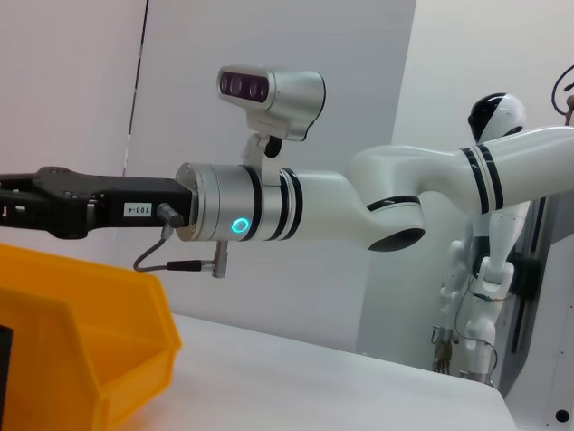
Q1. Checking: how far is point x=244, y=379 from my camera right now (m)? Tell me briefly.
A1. Point x=244, y=379 appears at a camera distance of 0.617 meters.

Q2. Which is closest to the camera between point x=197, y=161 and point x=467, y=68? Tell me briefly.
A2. Of point x=197, y=161 and point x=467, y=68, the camera is closer to point x=197, y=161.

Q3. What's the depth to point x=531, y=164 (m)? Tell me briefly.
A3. The depth of point x=531, y=164 is 0.596 meters.

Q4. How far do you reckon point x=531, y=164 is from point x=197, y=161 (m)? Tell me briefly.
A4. distance from point x=531, y=164 to point x=197, y=161 is roughly 0.467 meters

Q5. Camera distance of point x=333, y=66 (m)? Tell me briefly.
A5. From where the picture was taken, point x=333, y=66 is about 0.805 meters away.

